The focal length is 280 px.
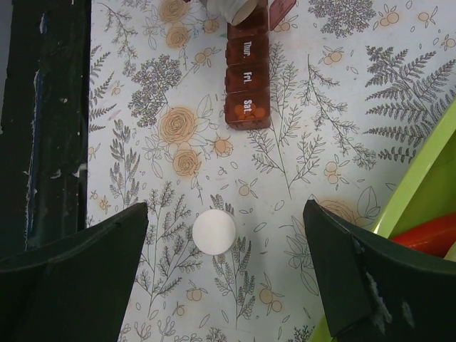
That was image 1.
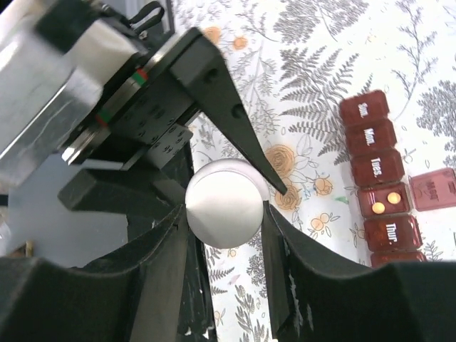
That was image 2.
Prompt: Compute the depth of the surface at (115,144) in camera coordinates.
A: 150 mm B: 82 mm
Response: A

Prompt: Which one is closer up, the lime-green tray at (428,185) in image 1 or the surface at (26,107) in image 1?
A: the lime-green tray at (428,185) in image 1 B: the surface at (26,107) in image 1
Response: A

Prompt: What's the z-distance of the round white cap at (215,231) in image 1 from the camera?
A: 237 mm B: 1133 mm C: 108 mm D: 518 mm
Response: A

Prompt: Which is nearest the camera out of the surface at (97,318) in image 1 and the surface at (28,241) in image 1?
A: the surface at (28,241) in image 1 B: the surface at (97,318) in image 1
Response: B

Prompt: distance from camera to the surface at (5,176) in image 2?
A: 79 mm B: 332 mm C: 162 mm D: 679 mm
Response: A

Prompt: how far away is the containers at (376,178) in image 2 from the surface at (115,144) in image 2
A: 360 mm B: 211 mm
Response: B

